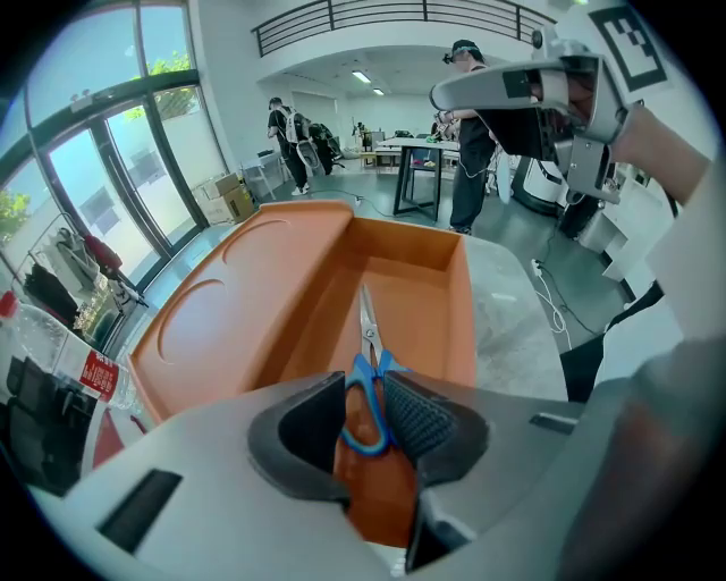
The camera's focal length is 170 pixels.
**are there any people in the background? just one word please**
yes

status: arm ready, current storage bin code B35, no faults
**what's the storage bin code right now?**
it's B35

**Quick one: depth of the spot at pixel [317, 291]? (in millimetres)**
The z-distance from the camera to the spot at pixel [317, 291] is 146 mm.

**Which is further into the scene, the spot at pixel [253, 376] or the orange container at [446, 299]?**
Ranking the spot at pixel [253, 376] and the orange container at [446, 299] by depth, the farther comes out as the orange container at [446, 299].

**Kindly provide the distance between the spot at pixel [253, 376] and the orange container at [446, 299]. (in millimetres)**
A string stretched from the spot at pixel [253, 376] to the orange container at [446, 299] would measure 178 mm.

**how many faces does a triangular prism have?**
a triangular prism has five faces.

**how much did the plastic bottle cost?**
i can't tell what the bottle cost from a photo.

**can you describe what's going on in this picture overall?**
a gripper with dark jaws is reaching into an open orange box that has a pair of blue-handled scissors in it. behind it is a bright room with big glass doors on the left, a couple of people standing around and a railing up above. a plastic bottle with a red cap sits off to the left.

